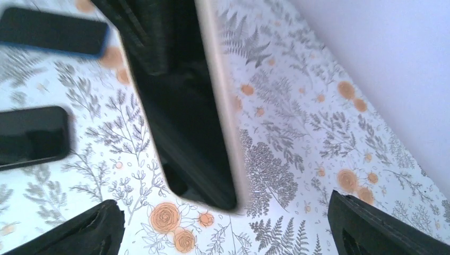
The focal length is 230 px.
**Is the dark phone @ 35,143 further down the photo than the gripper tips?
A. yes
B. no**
B

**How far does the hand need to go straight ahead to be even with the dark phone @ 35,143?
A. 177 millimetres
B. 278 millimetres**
A

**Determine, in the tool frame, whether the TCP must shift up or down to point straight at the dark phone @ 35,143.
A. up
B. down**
B

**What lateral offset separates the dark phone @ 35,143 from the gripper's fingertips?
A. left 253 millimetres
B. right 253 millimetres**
A

